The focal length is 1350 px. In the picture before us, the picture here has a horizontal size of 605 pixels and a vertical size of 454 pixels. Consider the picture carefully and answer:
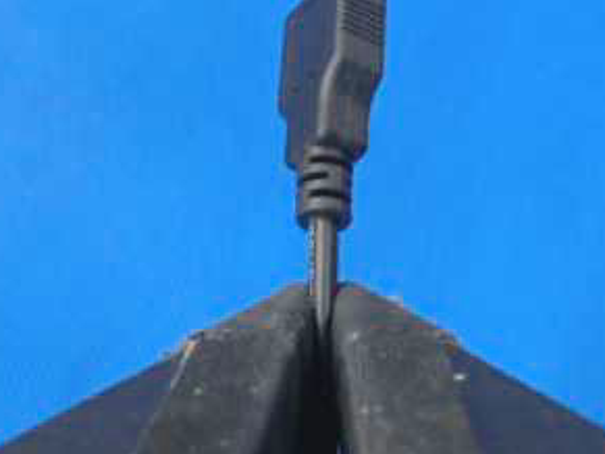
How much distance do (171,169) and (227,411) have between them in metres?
0.169

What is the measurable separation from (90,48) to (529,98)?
9.1 cm

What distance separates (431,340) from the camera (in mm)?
128

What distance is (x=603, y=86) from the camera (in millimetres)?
279

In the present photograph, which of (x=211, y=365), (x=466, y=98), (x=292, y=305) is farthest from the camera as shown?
(x=466, y=98)

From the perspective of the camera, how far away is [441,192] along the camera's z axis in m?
0.268

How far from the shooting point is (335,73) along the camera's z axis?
0.533ft

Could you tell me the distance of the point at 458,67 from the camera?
11.04 inches

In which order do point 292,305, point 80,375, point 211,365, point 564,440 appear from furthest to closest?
point 80,375 → point 292,305 → point 211,365 → point 564,440

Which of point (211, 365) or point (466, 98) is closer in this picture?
point (211, 365)

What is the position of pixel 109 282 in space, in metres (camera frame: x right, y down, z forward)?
(-0.037, 0.011, 0.260)

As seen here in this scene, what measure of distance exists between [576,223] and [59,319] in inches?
4.02

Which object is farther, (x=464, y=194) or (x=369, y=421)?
(x=464, y=194)

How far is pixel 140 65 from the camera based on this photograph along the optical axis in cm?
28.1

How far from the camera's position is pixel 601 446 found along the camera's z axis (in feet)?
0.313

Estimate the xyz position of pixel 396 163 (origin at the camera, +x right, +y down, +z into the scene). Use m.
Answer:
(0.019, -0.013, 0.271)

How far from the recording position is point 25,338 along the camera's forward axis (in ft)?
0.837

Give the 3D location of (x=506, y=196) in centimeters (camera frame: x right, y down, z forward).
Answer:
(4.0, -0.6, 26.8)

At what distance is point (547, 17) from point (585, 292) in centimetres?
6.3

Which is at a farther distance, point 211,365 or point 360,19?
point 360,19

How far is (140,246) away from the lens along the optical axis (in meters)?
0.263

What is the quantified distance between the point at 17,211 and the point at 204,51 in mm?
51
